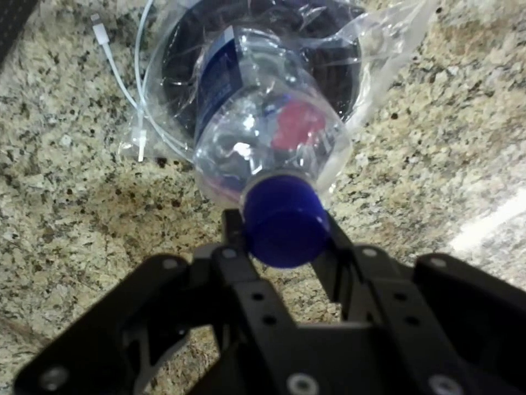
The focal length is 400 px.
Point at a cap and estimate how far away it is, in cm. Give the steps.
Pixel: (284, 214)
Edge pixels: (279, 175), (292, 267)
Size in the image = √((292 − 279)² + (267 − 175)²) = 93 px
Physical size ≈ 3.4 cm
Distance from the camera = focal length × physical size / size in the image = 400 × 3.4 / 93 = 14.6 cm
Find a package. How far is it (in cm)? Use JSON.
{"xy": [355, 43], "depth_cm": 26.4}
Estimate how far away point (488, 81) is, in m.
0.29
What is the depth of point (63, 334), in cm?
9.2
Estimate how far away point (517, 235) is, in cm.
35.9
